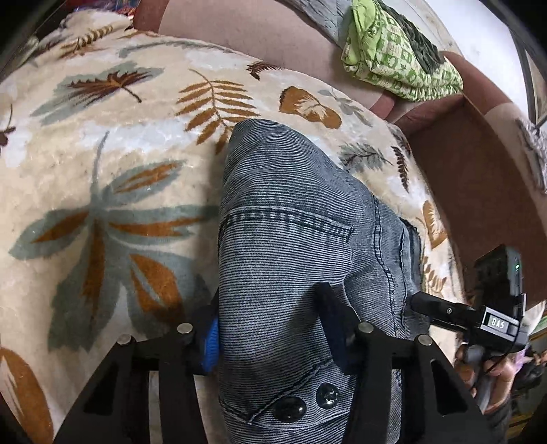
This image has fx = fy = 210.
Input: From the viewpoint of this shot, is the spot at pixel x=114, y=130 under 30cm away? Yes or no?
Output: yes
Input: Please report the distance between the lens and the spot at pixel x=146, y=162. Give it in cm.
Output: Looks like 13.0cm.
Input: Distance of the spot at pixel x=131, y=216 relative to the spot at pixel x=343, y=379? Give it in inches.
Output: Somewhere around 6.2in.
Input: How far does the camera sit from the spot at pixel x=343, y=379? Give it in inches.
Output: Maybe 3.4in.
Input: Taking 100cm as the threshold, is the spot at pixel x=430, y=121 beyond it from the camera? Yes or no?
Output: no
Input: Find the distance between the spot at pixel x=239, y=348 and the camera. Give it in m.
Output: It's roughly 0.082m from the lens.
